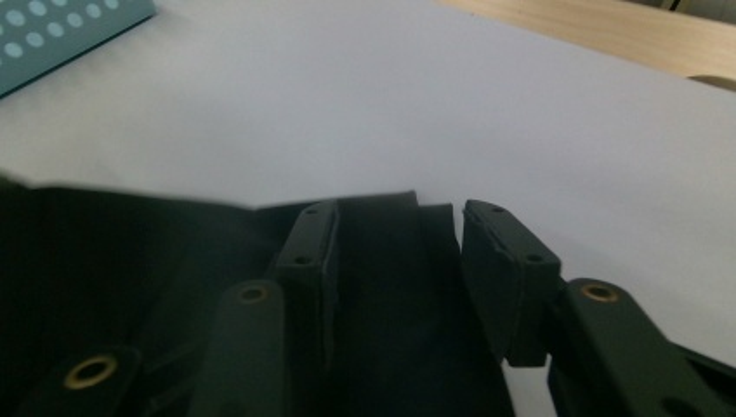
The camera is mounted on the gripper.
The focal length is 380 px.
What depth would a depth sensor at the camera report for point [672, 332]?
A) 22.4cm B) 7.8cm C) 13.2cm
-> C
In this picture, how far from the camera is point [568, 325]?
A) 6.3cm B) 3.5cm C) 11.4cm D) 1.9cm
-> A
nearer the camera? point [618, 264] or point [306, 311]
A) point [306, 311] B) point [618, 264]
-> A
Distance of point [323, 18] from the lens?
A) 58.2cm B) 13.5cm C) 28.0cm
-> C
